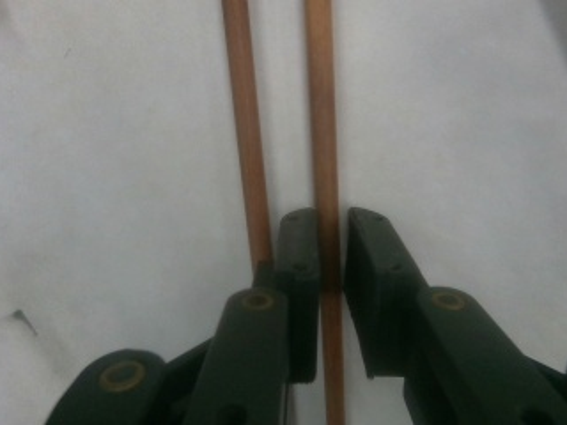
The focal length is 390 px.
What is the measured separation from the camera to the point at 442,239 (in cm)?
11.0

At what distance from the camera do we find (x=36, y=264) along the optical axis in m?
0.115

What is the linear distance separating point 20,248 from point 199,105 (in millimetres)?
67

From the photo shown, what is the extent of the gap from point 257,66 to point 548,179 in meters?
0.089

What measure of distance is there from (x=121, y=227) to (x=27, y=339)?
0.044 m

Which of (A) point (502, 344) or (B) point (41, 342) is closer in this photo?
(A) point (502, 344)

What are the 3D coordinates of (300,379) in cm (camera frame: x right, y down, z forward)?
(0.3, 3.2, 7.3)

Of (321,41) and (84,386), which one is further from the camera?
(321,41)

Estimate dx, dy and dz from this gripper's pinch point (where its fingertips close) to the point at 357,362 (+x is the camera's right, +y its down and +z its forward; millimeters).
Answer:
(9, 38, 1)

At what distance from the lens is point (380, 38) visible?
0.106m

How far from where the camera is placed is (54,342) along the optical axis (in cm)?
11.6

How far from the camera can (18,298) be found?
0.116 meters

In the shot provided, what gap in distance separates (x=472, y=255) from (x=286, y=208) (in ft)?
0.183

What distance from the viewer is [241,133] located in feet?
0.357

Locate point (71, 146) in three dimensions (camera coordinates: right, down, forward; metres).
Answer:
(-0.060, -0.019, 0.112)

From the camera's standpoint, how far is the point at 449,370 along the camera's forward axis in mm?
54

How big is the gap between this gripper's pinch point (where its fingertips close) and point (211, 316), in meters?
0.042

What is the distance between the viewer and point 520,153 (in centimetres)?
10.7

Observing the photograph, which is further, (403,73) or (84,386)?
(403,73)

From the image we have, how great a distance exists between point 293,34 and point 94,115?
0.061 m

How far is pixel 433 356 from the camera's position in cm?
5.9

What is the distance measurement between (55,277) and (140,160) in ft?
0.141

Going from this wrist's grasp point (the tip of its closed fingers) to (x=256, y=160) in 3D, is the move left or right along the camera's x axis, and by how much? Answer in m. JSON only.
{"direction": "left", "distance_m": 0.021}

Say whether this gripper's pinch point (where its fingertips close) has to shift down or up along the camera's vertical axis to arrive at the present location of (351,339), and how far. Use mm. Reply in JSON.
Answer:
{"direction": "down", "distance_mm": 26}

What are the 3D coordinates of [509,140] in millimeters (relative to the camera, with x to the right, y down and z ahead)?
(64, -20, 107)
